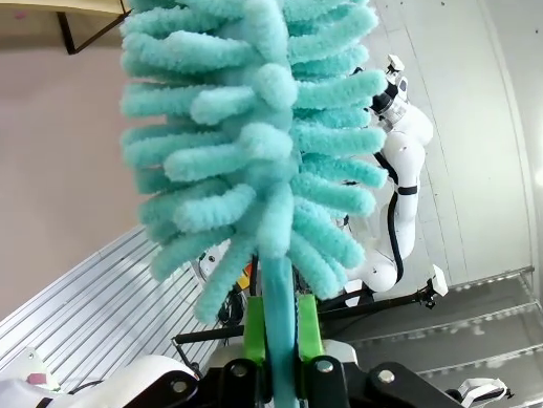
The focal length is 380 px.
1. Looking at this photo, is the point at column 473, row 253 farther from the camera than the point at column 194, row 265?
yes
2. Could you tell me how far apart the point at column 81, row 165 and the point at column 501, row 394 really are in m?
~1.56 metres
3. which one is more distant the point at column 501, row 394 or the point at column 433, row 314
The point at column 433, row 314.
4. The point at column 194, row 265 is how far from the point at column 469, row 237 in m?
That's roughly 3.60 metres.
